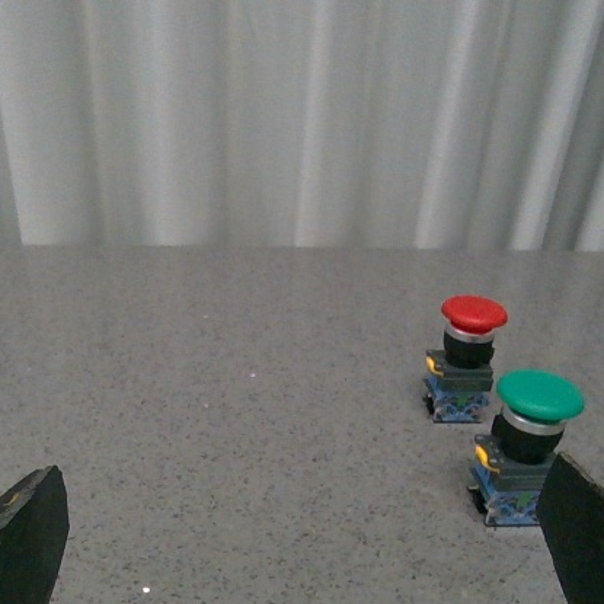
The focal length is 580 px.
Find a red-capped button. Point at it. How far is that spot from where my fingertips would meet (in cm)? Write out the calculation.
Where the fingertips would meet: pixel (292, 480), depth ≈ 10.2 cm
Red-capped button: pixel (472, 313), depth ≈ 34.4 cm
Ahead = object depth − fingertip depth = 34.4 − 10.2 = 24.2 cm
Right of the fingertips ≈ 12.8 cm
Down from the fingertips ≈ -4.8 cm
Straight-line distance = √(ahead² + right² + down²) = √(24.2² + 12.8² + (-4.8)²) = 27.8 cm
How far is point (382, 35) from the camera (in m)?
0.590
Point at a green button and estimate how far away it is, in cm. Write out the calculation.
Pixel: (534, 393)
Opposite edges: (501, 395), (582, 395)
Size in the image = 582 − 501 = 81 px
Actual size ≈ 3.7 cm
Distance from the camera = focal length × actual size ÷ size in the image = 580 × 3.7 ÷ 81 = 26.5 cm
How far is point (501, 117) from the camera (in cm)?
63.2
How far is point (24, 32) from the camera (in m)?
0.571
